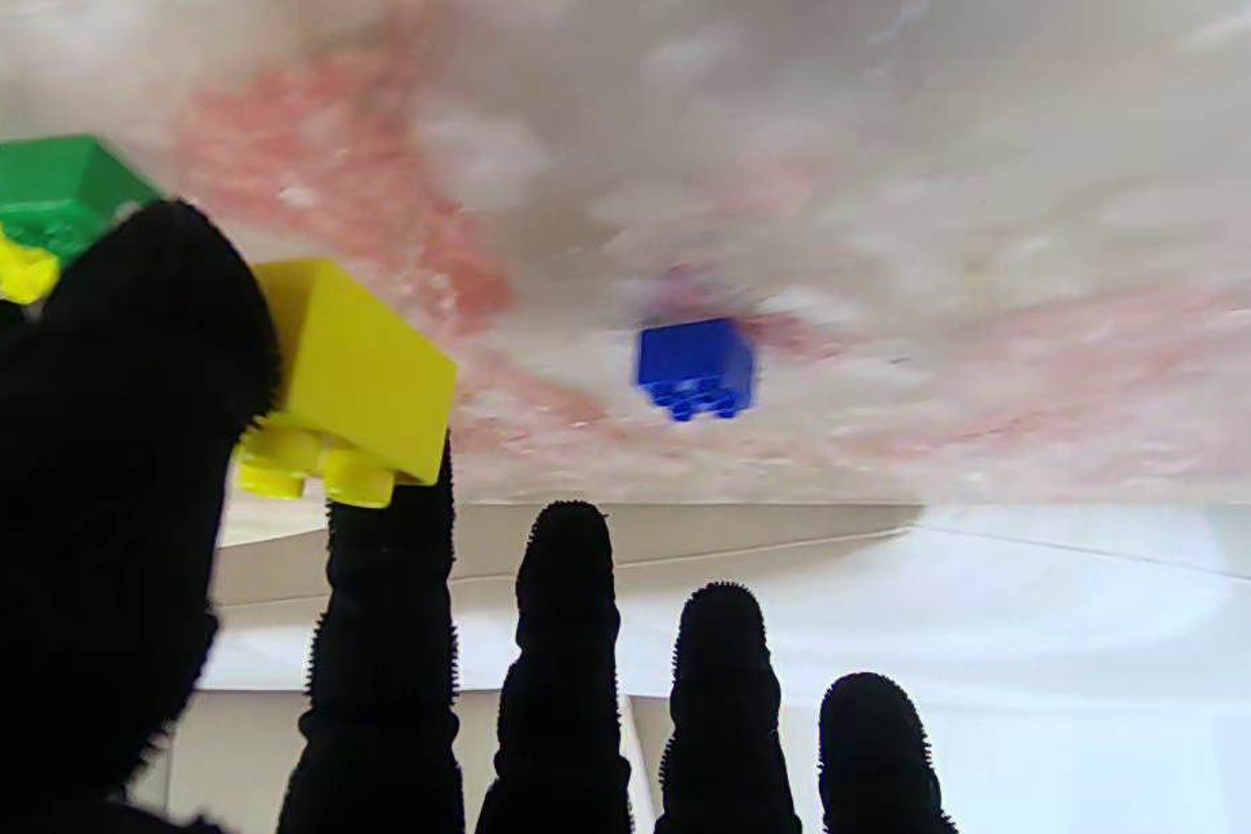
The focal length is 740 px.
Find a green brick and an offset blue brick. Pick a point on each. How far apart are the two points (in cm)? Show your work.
Green brick: at (57, 185), depth ≈ 17.9 cm
Offset blue brick: at (698, 357), depth ≈ 23.7 cm
Offset across the image ≈ 17.2 cm
Depth offset = 23.7 − 17.9 = 5.8 cm
Total distance = √(offset across the image² + depth offset²) = √(17.2² + 5.8²) = 18.2 cm
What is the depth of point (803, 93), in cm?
14.5
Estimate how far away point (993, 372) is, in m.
0.255
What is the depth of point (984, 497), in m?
0.390
